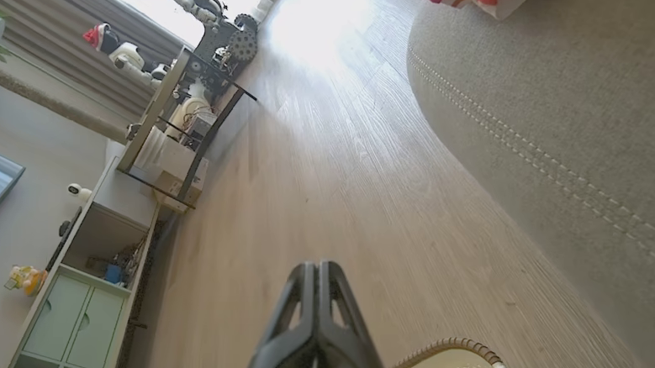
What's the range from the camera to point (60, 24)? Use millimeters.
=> Approx. 3501 millimeters
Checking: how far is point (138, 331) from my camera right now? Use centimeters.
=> Approx. 218.1 centimeters
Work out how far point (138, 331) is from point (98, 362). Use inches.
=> Approx. 24.0 inches
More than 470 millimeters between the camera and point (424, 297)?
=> Yes
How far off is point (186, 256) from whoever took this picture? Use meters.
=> Approx. 2.114 meters
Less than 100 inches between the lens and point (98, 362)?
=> Yes
